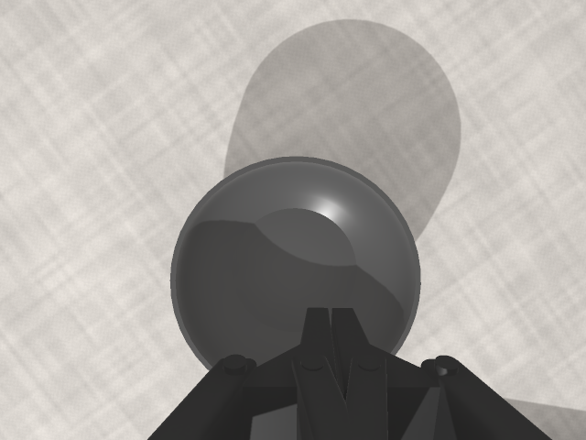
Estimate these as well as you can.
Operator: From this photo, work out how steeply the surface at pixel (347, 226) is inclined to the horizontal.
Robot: 32°
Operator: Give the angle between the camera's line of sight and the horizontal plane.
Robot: 86°
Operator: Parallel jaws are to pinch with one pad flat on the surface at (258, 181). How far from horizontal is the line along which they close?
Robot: 34°
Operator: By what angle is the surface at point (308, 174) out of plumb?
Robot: 33°
